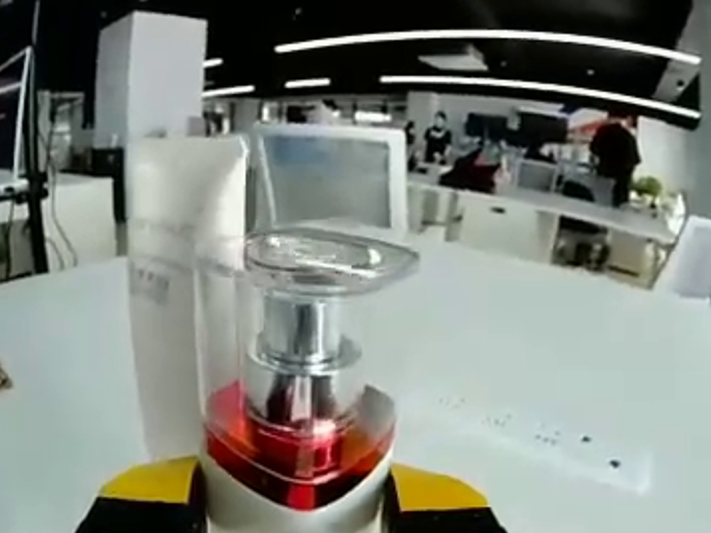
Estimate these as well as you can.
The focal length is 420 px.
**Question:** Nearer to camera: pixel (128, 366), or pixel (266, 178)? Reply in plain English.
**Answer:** Looking at pixel (128, 366) and pixel (266, 178), the camera sits closer to pixel (128, 366).

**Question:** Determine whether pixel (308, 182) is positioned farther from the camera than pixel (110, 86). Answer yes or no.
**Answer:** No

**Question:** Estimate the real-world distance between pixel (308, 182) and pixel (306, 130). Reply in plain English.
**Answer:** Pixel (308, 182) and pixel (306, 130) sit about 15.1 centimeters from each other.

